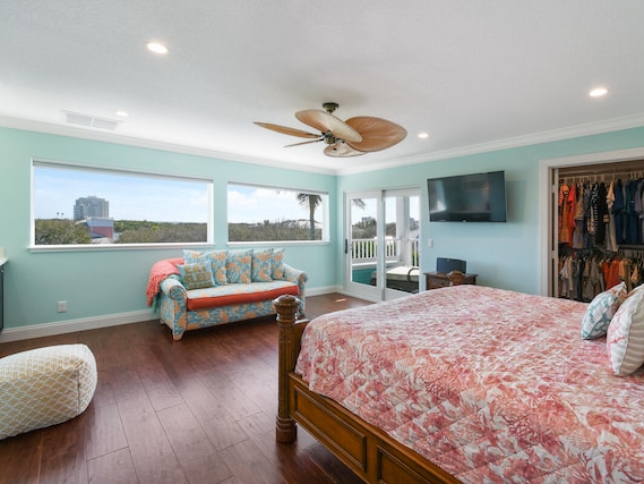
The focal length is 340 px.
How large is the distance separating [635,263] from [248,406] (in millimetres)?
4801

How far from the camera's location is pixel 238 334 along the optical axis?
13.2 ft

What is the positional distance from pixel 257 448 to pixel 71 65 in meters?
2.87

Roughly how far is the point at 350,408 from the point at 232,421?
109 cm

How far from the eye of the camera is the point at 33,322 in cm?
390

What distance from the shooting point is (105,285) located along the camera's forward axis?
4.32 metres

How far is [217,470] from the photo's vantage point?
182 centimetres

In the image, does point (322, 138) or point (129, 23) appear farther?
point (322, 138)

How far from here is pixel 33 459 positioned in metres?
1.93

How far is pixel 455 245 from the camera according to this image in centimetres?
471

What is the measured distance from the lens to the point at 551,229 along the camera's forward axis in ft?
12.6

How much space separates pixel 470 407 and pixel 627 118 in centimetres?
370

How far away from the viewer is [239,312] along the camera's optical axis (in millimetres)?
4236

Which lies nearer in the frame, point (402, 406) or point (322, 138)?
point (402, 406)

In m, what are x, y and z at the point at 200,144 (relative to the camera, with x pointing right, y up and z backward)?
(-1.65, 1.33, -4.66)

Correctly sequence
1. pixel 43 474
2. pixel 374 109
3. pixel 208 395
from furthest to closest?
pixel 374 109
pixel 208 395
pixel 43 474

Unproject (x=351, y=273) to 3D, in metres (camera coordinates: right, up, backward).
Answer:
(0.56, -0.60, -6.28)

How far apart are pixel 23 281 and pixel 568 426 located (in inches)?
196

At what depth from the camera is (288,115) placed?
3.32m

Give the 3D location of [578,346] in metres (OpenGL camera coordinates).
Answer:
(1.16, -0.47, -1.47)

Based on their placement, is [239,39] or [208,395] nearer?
[239,39]

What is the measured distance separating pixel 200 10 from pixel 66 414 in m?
2.61

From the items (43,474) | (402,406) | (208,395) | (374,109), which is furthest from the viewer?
(374,109)
